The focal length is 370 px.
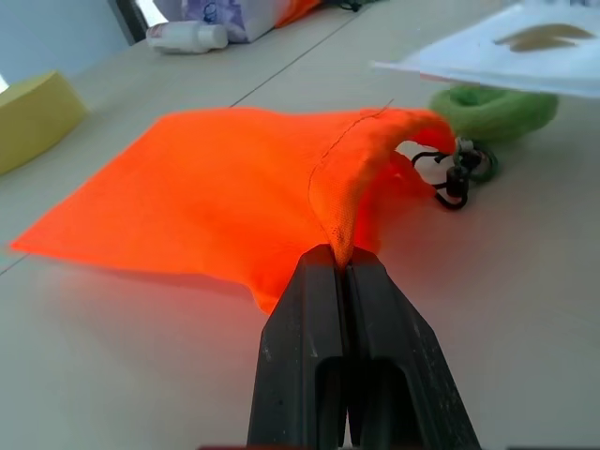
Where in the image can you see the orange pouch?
(225, 188)

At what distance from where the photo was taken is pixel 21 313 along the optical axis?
0.188m

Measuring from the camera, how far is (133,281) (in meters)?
0.181

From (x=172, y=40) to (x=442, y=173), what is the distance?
0.447 m

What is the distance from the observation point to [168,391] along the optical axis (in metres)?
0.134

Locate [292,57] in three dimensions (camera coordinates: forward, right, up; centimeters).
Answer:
(38.7, -0.9, 17.9)

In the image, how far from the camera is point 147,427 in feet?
0.412

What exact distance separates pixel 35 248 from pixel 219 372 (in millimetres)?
152

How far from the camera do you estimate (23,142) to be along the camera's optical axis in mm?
346

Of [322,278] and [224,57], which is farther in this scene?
[224,57]

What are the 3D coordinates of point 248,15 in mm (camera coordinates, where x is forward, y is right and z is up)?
(458, -64, 266)

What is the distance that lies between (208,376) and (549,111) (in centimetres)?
19.2

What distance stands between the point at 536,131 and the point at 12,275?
308 millimetres

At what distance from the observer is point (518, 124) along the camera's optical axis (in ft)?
0.566

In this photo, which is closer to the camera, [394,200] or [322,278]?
[322,278]

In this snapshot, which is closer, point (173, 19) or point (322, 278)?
point (322, 278)

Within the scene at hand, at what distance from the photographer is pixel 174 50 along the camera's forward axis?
502mm

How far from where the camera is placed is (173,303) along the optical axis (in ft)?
0.542
